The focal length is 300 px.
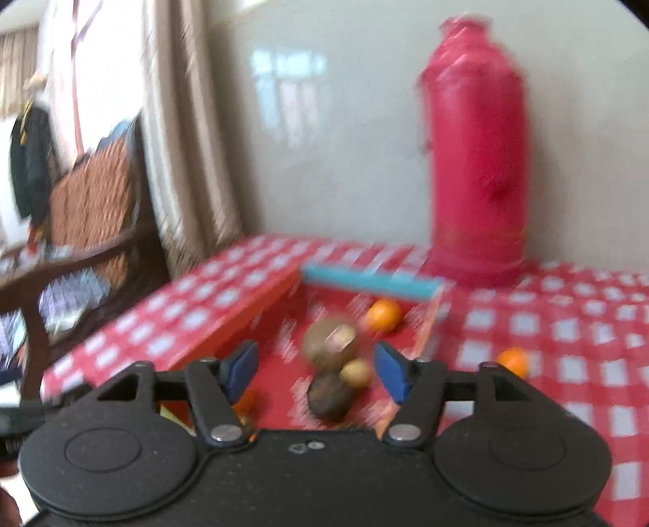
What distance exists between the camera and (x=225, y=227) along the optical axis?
2.236ft

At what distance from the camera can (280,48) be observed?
0.49m

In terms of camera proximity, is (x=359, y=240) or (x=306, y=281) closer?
(x=306, y=281)

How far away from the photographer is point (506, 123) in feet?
0.82

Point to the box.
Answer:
(260, 312)

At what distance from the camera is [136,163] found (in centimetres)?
67.5

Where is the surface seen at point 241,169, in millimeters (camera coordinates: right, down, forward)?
(-180, -252, 679)

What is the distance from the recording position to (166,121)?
0.54 m

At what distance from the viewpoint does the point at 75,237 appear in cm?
108.8

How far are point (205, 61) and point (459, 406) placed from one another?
0.76m

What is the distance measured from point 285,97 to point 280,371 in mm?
527

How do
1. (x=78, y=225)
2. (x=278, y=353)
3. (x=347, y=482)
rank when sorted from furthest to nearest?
(x=78, y=225) → (x=278, y=353) → (x=347, y=482)

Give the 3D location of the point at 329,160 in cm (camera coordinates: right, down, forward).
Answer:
(2.4, -22.3, 55.8)

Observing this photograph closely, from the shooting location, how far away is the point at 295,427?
221 millimetres

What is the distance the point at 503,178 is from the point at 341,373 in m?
0.27

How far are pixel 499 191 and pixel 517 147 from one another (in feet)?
0.20

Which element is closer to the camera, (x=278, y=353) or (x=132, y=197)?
(x=278, y=353)

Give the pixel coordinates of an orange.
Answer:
[512,361]

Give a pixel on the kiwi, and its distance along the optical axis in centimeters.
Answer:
[331,345], 25.3 centimeters

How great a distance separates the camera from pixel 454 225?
35.1 cm

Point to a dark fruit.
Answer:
[329,395]
